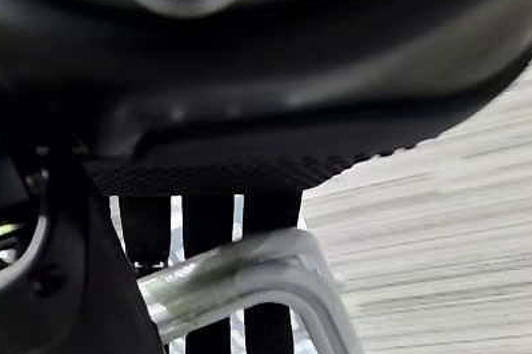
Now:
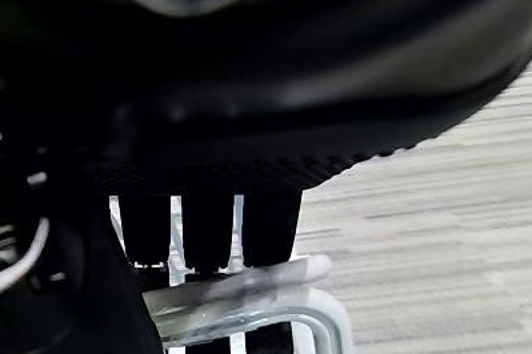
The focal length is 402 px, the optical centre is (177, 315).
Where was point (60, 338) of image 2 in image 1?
on the gripper
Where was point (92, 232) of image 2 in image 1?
on the gripper
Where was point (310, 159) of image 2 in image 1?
on the gripper
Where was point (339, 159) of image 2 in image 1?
on the gripper
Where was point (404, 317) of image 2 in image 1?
[496, 251]
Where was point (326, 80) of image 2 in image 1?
on the gripper
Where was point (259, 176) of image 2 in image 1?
on the gripper
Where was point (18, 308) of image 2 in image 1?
on the gripper
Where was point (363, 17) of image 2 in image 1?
on the gripper
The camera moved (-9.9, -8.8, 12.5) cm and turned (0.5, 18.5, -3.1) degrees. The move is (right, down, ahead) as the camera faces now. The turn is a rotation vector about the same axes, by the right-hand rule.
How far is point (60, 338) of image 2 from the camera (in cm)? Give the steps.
Same point in image 1: it moves with the camera, so can't triangulate
Depth ≈ 5.9 cm
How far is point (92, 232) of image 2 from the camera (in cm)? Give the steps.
Same point in image 1: it moves with the camera, so can't triangulate
Depth ≈ 6.0 cm
